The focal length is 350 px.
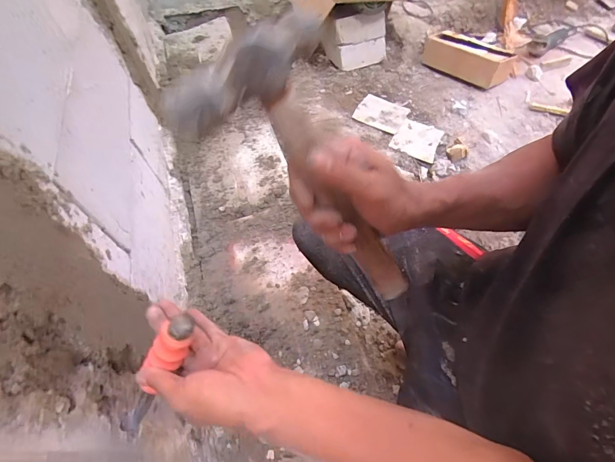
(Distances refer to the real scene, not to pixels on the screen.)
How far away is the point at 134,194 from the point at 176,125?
22.09 inches

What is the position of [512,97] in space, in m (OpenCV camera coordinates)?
(0.750, -0.488, 1.238)

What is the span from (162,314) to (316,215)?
209 millimetres

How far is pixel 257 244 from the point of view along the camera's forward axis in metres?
0.90

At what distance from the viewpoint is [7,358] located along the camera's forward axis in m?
0.29

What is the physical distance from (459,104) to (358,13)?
1.570ft

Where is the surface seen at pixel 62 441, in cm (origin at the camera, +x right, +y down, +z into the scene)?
(-21.3, 18.3, 32.0)

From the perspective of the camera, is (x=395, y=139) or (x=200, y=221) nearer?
(x=200, y=221)

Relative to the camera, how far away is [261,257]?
0.87m

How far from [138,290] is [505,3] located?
1.66 m

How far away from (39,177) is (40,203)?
5.3cm

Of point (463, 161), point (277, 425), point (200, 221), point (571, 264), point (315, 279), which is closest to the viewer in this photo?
point (571, 264)

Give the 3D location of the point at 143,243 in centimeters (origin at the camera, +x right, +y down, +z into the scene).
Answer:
(-32.0, 2.3, 69.8)

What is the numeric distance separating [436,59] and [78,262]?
145.9 centimetres

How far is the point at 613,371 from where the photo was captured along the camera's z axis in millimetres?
183

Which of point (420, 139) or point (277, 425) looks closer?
point (277, 425)

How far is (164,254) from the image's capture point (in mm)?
793

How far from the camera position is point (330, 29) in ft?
3.94

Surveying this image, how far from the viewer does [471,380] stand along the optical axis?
0.40 meters

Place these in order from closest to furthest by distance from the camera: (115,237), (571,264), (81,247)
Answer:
(571,264)
(81,247)
(115,237)

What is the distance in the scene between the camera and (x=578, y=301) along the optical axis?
0.704 feet

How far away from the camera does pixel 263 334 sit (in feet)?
2.40

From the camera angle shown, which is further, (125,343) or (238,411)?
(125,343)
